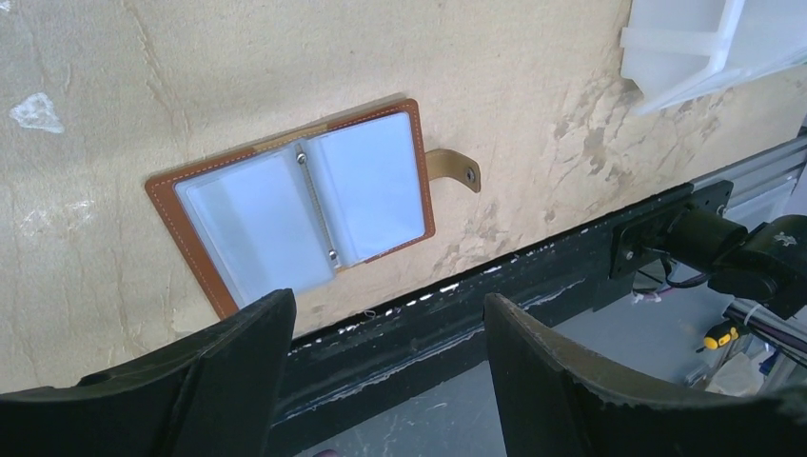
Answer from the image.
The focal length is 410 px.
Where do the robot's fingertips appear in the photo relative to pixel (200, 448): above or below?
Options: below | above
above
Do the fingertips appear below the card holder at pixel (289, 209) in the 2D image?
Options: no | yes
yes
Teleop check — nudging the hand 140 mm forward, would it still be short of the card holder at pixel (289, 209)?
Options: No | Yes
No
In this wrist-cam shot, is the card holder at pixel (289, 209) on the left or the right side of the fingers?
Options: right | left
left
